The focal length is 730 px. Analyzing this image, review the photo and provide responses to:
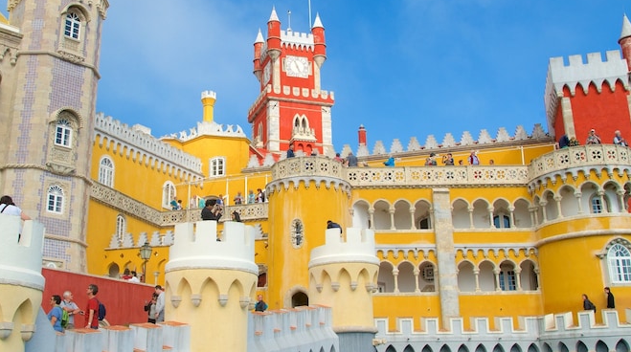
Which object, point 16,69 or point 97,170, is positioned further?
point 97,170

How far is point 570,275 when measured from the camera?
32401 mm

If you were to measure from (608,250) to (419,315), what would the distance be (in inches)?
328

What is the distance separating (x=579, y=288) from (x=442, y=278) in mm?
5614

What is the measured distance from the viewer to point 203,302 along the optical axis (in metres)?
13.5

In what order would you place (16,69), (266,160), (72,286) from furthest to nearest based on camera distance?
(266,160)
(16,69)
(72,286)

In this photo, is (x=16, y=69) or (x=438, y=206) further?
(x=438, y=206)

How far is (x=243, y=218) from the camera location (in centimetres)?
3606

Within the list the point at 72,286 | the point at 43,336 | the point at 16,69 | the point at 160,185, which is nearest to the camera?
the point at 43,336

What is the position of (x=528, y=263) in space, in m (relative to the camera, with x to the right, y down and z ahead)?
(9.73, 4.01, 35.05)

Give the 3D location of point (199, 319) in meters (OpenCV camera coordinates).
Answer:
(-2.13, 2.65, 13.46)

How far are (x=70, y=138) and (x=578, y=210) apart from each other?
21.8 metres

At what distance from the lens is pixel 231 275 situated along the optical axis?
44.5 feet

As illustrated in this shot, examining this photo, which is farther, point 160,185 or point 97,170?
point 160,185

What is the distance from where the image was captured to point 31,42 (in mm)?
28856

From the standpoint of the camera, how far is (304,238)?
31.3m

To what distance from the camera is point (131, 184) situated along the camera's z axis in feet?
131

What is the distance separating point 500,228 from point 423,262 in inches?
158

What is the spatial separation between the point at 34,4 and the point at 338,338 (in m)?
18.9

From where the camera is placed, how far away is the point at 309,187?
31957 millimetres

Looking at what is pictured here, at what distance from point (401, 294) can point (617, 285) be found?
8.80m

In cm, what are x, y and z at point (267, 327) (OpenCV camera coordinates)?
(-106, 332, 1620)

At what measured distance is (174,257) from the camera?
45.1 feet
